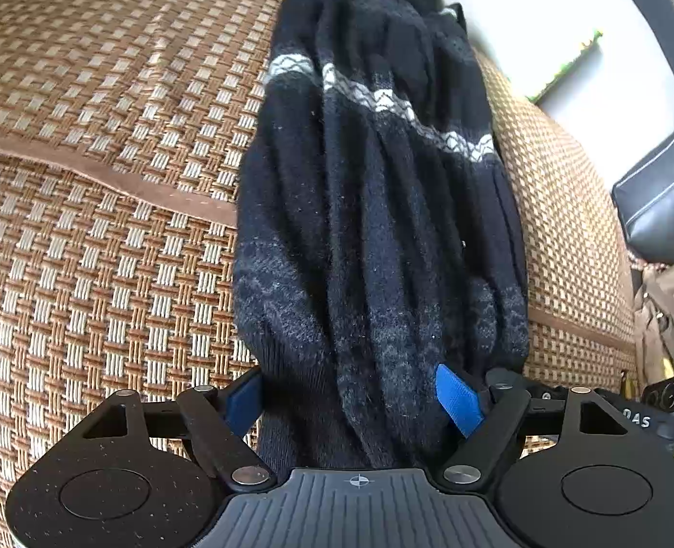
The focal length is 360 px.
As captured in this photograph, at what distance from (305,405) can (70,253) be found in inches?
5.31

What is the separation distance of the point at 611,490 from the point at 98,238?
0.209 metres

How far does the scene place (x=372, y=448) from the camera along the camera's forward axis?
141 mm

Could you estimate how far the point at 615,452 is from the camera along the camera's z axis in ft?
0.170

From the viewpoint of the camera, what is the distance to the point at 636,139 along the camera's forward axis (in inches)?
23.41

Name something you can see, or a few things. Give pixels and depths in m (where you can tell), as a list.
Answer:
- woven rattan mat (91, 227): 0.148 m
- dark navy knit sweater (370, 208)

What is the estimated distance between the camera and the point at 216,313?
171mm

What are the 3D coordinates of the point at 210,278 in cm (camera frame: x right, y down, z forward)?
(-6.4, 0.2, 17.4)

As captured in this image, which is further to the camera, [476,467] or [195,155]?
[195,155]

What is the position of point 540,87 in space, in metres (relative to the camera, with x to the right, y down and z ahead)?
(0.354, -0.333, 0.492)

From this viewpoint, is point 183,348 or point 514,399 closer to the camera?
point 514,399

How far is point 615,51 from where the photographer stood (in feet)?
1.414

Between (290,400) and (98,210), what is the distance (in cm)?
13.4

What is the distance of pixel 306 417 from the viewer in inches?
5.58

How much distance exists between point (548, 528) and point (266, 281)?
0.460ft

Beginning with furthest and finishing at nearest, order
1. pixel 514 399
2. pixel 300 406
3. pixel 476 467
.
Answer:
pixel 300 406, pixel 514 399, pixel 476 467

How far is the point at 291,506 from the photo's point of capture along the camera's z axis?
0.167 ft

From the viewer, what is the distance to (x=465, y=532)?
0.139 feet
